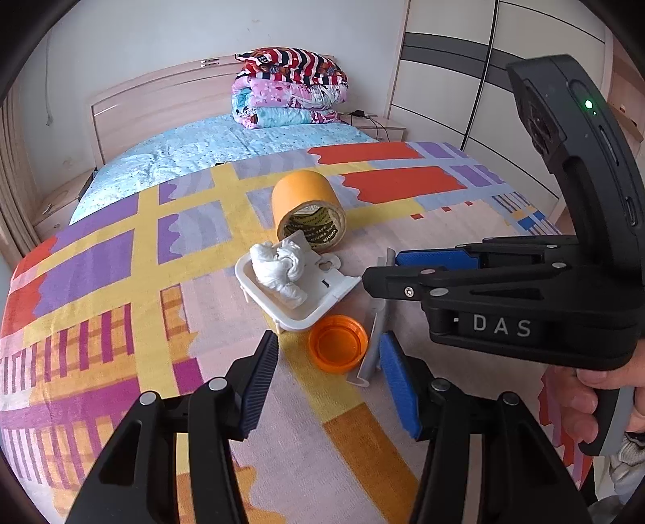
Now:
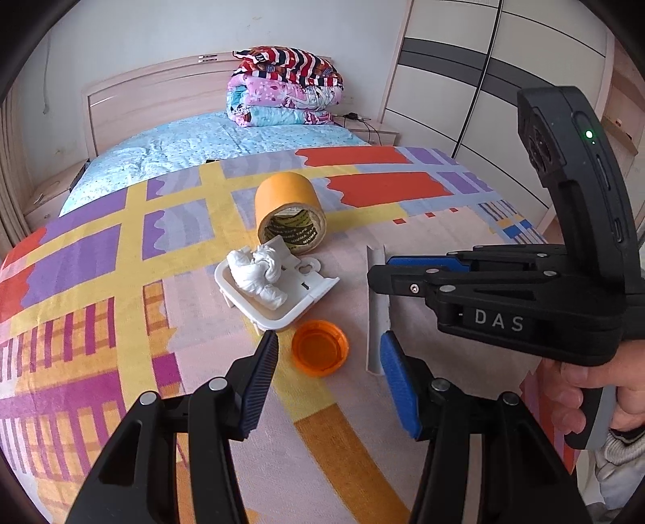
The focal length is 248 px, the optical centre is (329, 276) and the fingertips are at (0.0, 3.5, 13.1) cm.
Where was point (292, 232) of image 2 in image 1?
[311, 231]
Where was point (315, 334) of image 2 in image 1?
[335, 331]
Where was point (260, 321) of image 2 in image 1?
[283, 321]
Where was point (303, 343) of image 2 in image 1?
[322, 341]
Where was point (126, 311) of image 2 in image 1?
[144, 317]
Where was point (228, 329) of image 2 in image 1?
[251, 331]
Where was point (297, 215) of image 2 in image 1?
[315, 213]
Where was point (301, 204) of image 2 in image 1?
[320, 201]
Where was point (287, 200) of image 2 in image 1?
[305, 198]
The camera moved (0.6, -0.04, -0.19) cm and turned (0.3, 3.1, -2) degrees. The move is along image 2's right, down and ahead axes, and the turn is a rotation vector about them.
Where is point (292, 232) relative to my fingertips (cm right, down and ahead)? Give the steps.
In image 1: (311, 231)
Lens distortion: small
Corrected for the turn = (311, 231) rotated by (-0.3, -3.1, 2) degrees = (299, 231)
Disparity in x = 299 - 292 = 7 px, too small to triangulate
Depth ≈ 17.6 cm
Right of the camera = (x - centre x) · depth / focal length = (292 - 329) · 17.6 / 248 = -2.6 cm
Down from the camera = (y - centre y) · depth / focal length = (232 - 276) · 17.6 / 248 = -3.1 cm
Offset = (right, down, depth) - fingertips = (-2.6, -3.1, 17.6) - (0.0, 3.5, 13.1) = (-2.6, -6.6, 4.5) cm
Between the fingers? no
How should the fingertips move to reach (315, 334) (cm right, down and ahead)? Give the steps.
In image 1: (335, 331)
Lens distortion: small
Corrected for the turn = (335, 331) rotated by (-0.3, -3.1, 2) degrees = (320, 332)
Disparity in x = 320 - 315 = 5 px, too small to triangulate
Depth ≈ 13.3 cm
Right of the camera = (x - centre x) · depth / focal length = (315 - 329) · 13.3 / 248 = -0.8 cm
Down from the camera = (y - centre y) · depth / focal length = (334 - 276) · 13.3 / 248 = 3.1 cm
Offset = (right, down, depth) - fingertips = (-0.8, 3.1, 13.3) - (0.0, 3.5, 13.1) = (-0.8, -0.4, 0.2) cm
Between the fingers? yes
